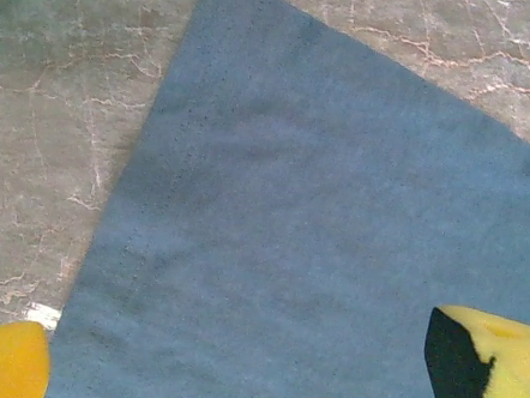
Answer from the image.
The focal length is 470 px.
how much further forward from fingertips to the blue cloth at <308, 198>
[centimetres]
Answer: The blue cloth at <308, 198> is 7.1 cm ahead.
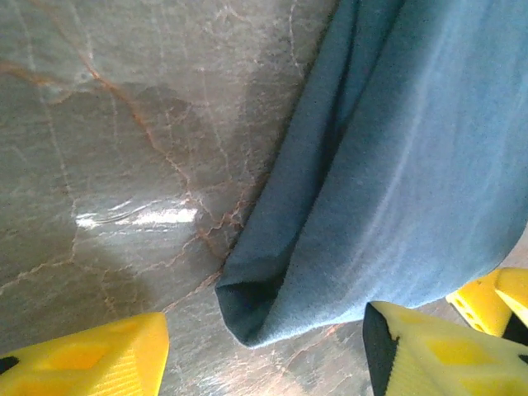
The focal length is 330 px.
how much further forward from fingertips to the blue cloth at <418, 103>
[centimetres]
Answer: The blue cloth at <418, 103> is 2.2 cm ahead.
